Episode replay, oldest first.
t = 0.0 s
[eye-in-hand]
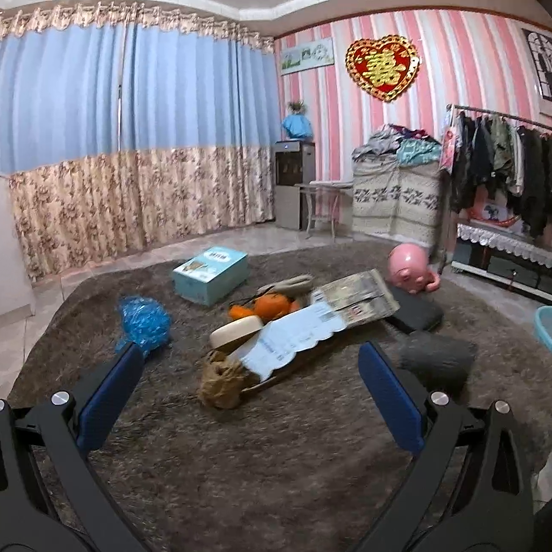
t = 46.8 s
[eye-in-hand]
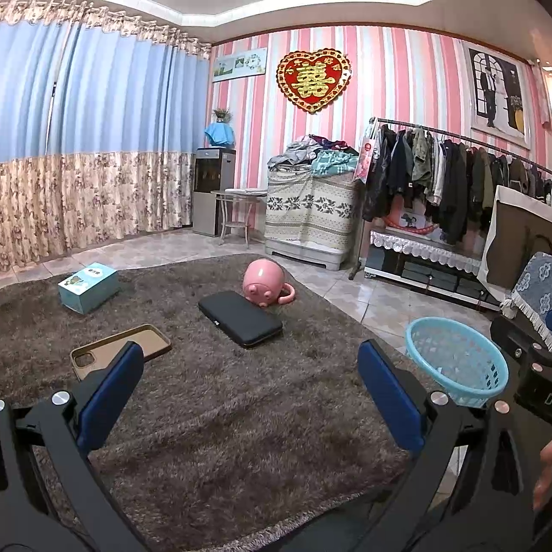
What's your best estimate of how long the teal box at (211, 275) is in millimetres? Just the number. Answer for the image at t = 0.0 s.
128

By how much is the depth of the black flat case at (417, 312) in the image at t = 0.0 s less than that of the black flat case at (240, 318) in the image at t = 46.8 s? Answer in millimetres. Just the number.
112

